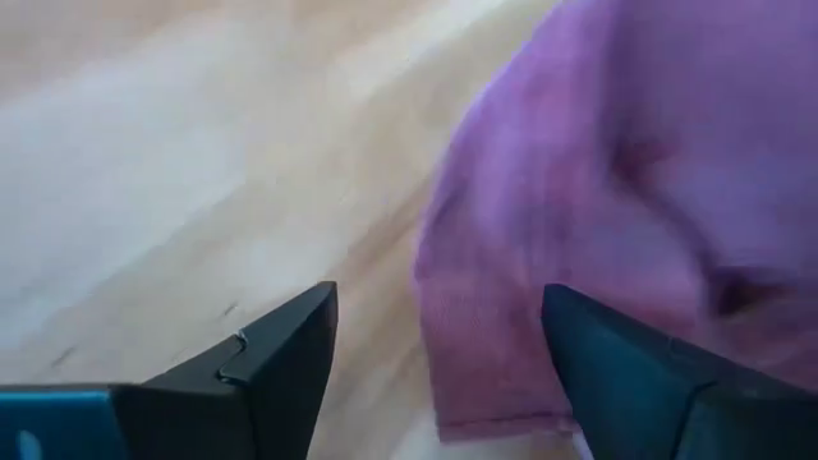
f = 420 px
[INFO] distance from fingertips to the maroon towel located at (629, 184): 0.073m
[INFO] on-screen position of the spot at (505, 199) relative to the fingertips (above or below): above
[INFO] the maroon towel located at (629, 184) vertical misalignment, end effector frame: 0.025m up
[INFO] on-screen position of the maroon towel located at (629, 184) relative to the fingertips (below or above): above
